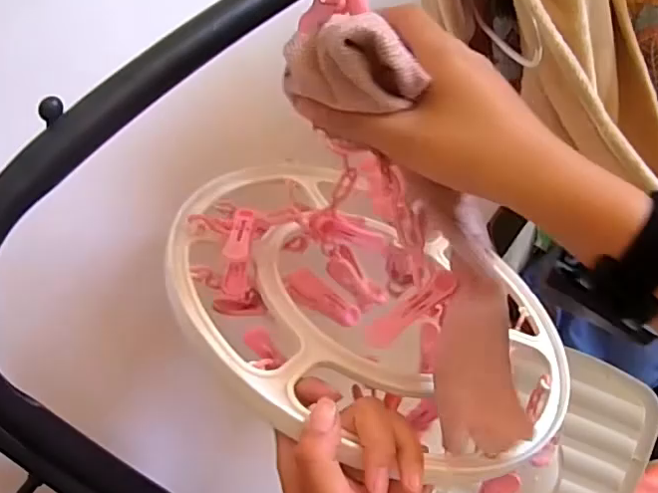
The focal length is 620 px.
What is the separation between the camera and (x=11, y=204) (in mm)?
223

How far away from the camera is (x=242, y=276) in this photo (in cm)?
37.8

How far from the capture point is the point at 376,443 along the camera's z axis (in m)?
0.282

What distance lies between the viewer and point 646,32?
1.598 feet

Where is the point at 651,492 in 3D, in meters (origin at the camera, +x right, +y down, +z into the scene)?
(0.621, 0.451, 0.997)

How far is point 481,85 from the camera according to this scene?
271 millimetres

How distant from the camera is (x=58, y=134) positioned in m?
0.233

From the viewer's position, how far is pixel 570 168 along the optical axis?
245mm

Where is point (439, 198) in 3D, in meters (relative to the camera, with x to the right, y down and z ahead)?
(0.059, -0.027, 0.328)

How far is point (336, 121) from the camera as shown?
0.289m

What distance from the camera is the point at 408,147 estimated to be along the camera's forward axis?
10.97 inches
